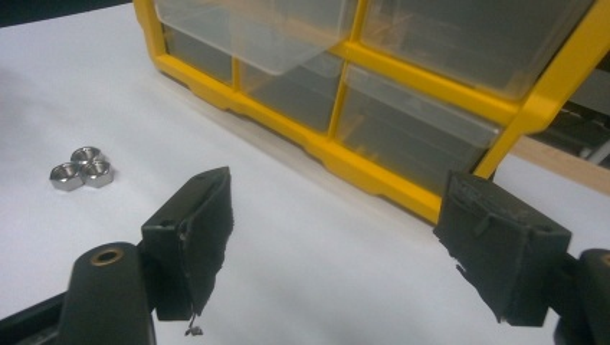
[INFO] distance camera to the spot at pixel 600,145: 128.9 centimetres.
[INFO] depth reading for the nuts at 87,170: 25.5 centimetres.
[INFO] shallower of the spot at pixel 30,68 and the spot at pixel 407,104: The spot at pixel 407,104.
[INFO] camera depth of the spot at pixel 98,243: 22.5 centimetres.
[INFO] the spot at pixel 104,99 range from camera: 34.3 centimetres.
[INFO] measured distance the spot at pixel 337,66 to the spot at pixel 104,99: 26.5 centimetres.
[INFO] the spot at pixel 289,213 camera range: 26.3 centimetres.
